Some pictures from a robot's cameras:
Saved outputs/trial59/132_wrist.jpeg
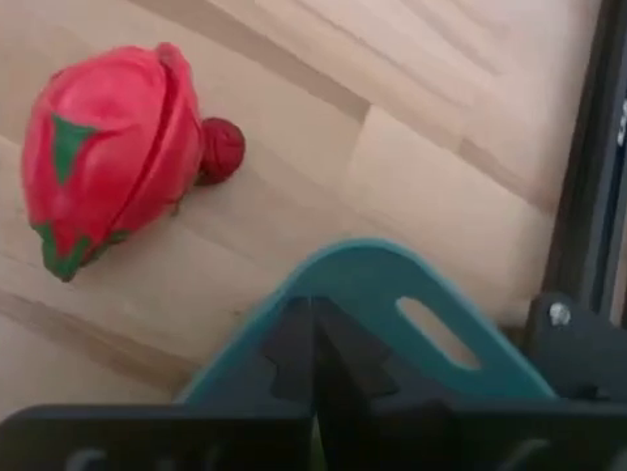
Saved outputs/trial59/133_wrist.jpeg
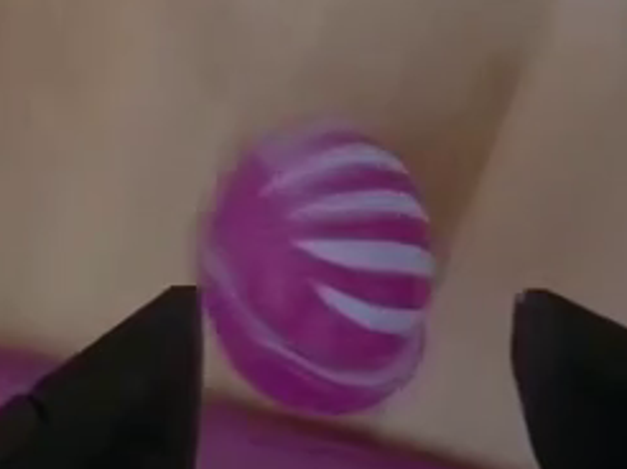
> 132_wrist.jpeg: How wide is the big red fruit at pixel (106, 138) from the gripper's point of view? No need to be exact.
About 5 centimeters.
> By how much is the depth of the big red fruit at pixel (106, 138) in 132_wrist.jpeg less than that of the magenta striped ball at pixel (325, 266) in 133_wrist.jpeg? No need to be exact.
4 centimeters.
